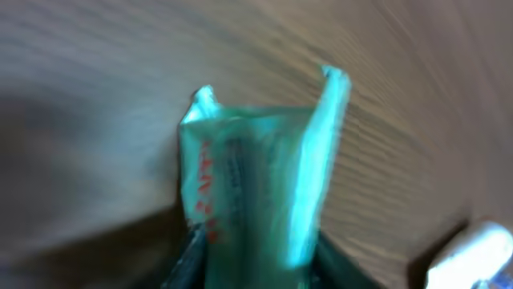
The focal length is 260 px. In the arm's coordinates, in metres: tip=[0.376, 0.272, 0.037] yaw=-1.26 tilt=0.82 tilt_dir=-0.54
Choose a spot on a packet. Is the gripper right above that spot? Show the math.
Packet: at (256, 185)
Where the gripper would land: (253, 239)
Offset right in the image ~ -0.004 m
Offset up in the image ~ 0.020 m
Image right, in the arm's axes = (cos(yaw), sin(yaw)) = (cos(-1.26), sin(-1.26)) = (0.306, -0.952)
Image up, in the arm's axes = (-sin(yaw), cos(yaw)) = (0.952, 0.306)
Move = offset right * image right + offset up * image up = -0.004 * (0.306, -0.952) + 0.020 * (0.952, 0.306) = (0.018, 0.010) m
Goal = tip + move = (0.376, 0.272) + (0.018, 0.010) = (0.394, 0.282) m
Length of the move = sqrt(0.018**2 + 0.010**2) = 0.021 m
Lined up (within 0.02 m)? 0.021 >= 0.02, so no
